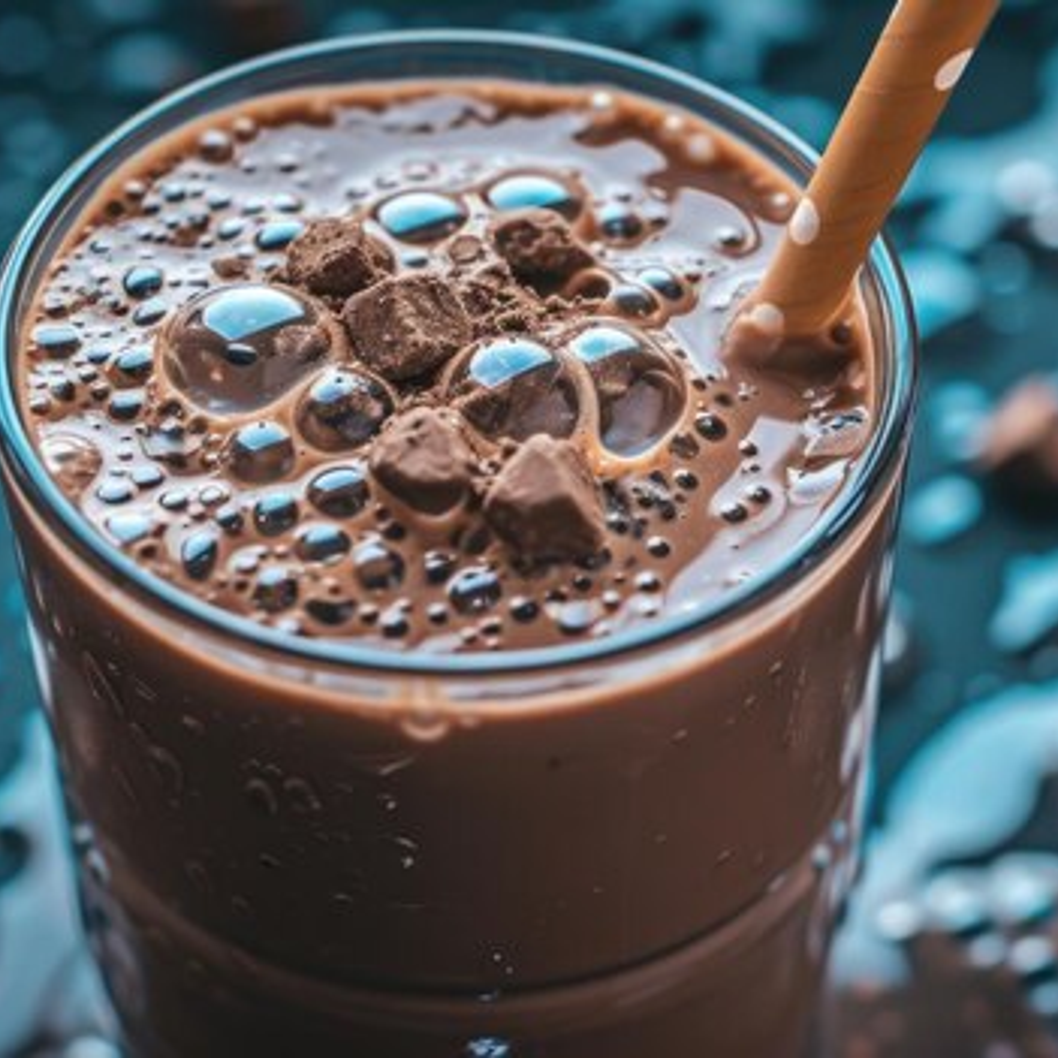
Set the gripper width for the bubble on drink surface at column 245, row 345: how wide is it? Roughly 1.5 cm.
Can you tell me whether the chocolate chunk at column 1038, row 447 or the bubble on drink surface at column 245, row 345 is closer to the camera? The bubble on drink surface.
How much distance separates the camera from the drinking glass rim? Roughly 33.2 cm.
